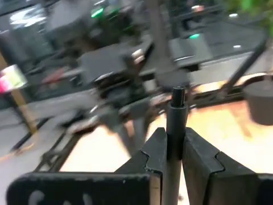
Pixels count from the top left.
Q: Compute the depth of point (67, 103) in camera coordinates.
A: 3.59 metres.
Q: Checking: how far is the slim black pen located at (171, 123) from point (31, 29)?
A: 4.01 metres.
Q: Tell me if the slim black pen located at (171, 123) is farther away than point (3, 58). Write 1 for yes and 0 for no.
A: 0
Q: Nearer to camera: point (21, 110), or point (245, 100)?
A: Point (245, 100).
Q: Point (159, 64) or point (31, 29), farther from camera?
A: Point (31, 29).
